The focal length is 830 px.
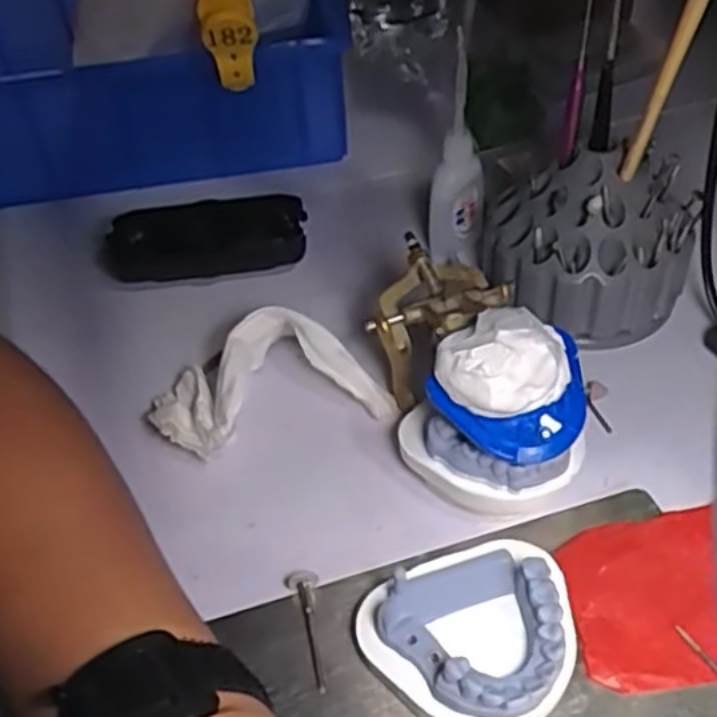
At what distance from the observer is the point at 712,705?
287 millimetres

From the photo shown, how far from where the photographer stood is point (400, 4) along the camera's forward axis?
0.67 meters

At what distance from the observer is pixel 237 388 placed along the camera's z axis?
0.39 metres

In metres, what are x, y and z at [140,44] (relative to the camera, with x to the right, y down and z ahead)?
(-0.131, -0.188, 0.516)

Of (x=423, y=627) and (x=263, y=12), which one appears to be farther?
(x=263, y=12)

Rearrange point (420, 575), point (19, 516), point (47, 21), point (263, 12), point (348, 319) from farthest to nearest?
point (47, 21), point (263, 12), point (348, 319), point (420, 575), point (19, 516)

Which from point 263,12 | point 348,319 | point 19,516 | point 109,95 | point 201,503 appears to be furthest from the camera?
point 263,12

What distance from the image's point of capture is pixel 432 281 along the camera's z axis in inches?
15.23

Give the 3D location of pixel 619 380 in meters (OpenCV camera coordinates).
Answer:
(0.180, 0.016, 0.570)

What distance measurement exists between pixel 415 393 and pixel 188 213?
0.20m

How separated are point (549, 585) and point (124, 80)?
15.65 inches

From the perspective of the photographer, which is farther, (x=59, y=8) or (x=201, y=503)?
(x=59, y=8)

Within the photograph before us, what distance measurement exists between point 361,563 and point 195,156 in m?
0.33

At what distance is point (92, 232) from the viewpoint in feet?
1.77

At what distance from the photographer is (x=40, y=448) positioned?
1.012 ft

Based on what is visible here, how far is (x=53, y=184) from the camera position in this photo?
55.7cm

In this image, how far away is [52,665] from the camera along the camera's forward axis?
251 millimetres

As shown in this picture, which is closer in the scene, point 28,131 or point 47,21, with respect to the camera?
point 28,131

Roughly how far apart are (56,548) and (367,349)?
8.04 inches

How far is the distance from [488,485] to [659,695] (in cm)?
10.0

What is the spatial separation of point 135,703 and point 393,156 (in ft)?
1.39

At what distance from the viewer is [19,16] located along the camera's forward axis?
643mm

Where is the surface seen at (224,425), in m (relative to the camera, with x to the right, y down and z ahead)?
(-0.060, 0.031, 0.375)
